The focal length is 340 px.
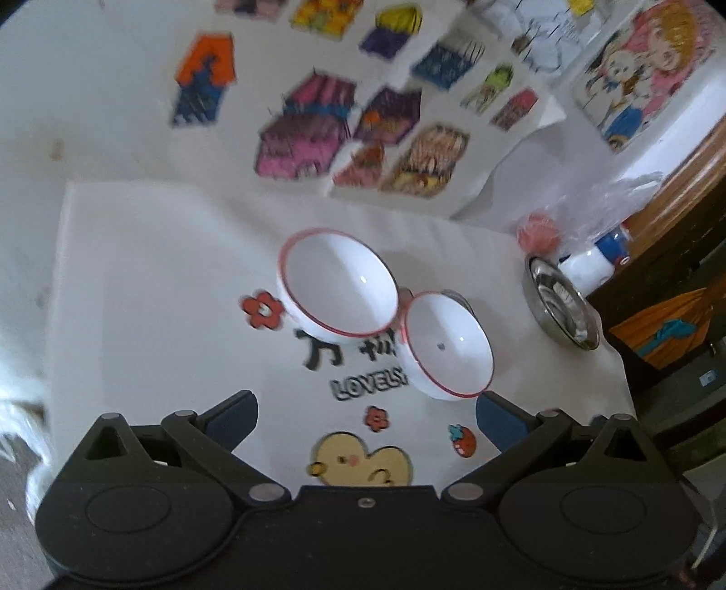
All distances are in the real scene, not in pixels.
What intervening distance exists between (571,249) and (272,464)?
506 millimetres

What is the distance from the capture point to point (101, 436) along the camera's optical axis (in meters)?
0.068

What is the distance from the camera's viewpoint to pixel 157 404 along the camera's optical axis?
0.159m

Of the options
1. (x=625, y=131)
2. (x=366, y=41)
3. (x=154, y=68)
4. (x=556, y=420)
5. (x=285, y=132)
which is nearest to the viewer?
(x=556, y=420)

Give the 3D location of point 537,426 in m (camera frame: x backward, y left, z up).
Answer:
(-0.091, -0.053, -0.035)

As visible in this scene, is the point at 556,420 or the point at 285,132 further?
the point at 285,132

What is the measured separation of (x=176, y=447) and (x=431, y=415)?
0.210 metres

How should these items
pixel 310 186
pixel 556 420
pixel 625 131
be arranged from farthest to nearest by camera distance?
pixel 625 131, pixel 310 186, pixel 556 420

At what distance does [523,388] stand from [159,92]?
428 millimetres

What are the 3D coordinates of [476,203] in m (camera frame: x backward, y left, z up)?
(-0.439, -0.154, 0.154)

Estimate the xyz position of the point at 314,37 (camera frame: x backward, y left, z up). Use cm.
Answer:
(-18.2, 3.7, 19.8)

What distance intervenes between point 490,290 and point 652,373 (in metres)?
1.281

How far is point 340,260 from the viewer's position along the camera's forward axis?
0.257 meters

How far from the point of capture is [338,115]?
255 mm

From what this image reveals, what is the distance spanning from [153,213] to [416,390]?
248mm

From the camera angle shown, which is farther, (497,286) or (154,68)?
(497,286)

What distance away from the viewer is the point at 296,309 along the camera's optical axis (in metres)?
0.200

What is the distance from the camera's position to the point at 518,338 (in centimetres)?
37.0

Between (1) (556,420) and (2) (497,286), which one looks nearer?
(1) (556,420)

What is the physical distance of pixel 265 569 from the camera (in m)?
0.040

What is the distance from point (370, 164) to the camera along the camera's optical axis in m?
0.317

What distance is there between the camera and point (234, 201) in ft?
0.864

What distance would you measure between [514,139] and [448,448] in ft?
1.150
